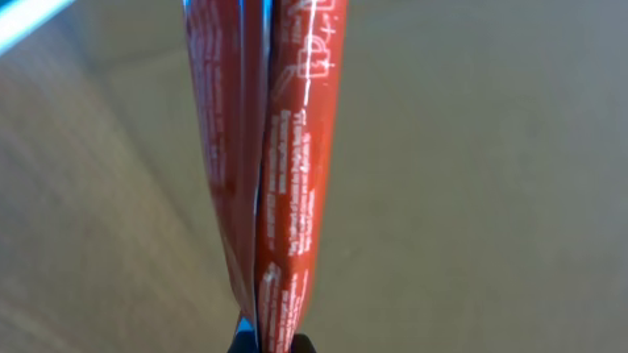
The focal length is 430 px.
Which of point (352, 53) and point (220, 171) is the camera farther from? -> point (352, 53)
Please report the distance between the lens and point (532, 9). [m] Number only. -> 0.209
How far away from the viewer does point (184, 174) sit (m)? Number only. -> 0.296
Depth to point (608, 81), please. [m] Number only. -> 0.230
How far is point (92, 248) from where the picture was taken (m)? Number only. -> 0.209
